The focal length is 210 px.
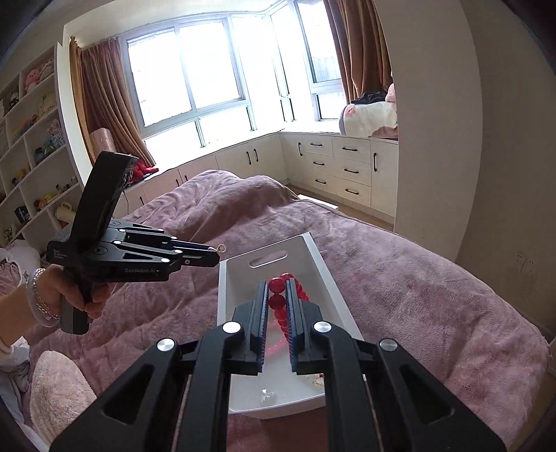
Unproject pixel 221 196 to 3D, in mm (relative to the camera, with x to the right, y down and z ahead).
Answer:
(-202, -124, 742)

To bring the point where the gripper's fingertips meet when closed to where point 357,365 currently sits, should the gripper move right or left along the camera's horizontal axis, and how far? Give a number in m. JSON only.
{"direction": "right", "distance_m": 0.024}

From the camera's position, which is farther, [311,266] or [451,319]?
[311,266]

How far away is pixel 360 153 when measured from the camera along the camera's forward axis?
4.407 feet

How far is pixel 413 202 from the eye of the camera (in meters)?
0.836

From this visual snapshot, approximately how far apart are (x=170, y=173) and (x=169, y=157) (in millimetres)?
636

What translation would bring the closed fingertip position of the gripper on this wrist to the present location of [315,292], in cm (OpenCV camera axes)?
(7.2, 8.1, 27.0)

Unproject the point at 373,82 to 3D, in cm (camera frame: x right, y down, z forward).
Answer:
(77.5, -121.3, 130.0)

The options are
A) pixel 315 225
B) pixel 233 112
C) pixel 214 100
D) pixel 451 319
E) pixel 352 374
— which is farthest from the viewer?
pixel 233 112

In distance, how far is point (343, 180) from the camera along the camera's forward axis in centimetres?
162.9

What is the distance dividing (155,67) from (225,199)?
2.193 metres

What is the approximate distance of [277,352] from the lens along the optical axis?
1.054 ft

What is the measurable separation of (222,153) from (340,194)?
1110mm

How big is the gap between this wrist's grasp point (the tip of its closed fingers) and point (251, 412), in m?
0.173

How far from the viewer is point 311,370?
6.3cm

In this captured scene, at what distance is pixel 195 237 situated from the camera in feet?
2.055

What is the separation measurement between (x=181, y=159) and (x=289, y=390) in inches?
81.64

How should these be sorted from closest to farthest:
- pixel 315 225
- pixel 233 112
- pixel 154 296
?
pixel 154 296 → pixel 315 225 → pixel 233 112

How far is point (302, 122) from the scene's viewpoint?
7.640ft

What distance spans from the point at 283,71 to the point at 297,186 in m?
1.661

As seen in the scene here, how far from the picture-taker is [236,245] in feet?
1.851

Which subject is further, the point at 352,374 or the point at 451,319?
the point at 451,319

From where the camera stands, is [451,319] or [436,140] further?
[436,140]

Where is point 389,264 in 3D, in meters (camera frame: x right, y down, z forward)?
(0.229, 0.068, 0.394)

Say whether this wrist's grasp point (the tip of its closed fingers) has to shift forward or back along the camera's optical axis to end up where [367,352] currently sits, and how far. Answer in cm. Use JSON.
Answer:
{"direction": "back", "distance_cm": 6.3}

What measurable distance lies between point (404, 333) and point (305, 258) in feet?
0.798

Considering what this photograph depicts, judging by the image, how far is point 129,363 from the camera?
31.1cm
